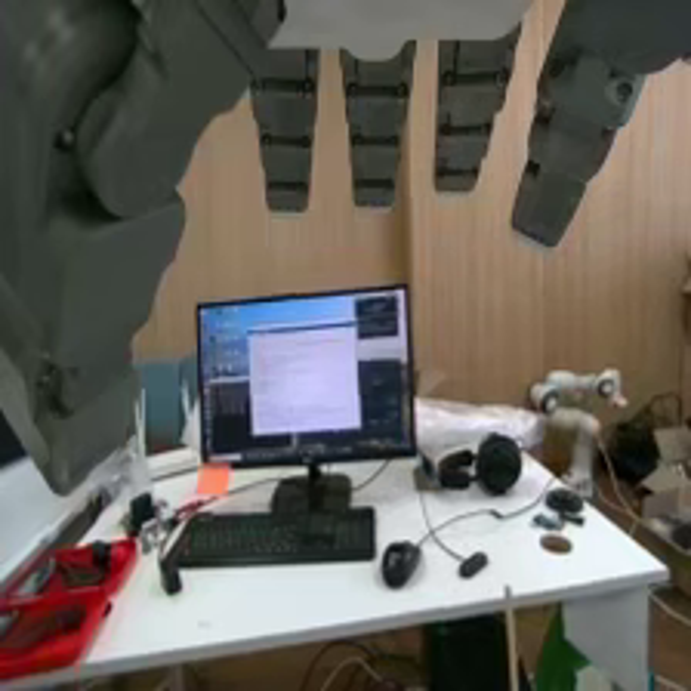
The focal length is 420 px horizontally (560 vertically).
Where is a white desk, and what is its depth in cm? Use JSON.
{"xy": [461, 578], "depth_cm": 77.1}
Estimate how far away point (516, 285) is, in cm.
262.7
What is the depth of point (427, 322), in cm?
259.5
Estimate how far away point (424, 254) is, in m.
2.569
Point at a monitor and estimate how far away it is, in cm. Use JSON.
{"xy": [306, 377], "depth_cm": 105.5}
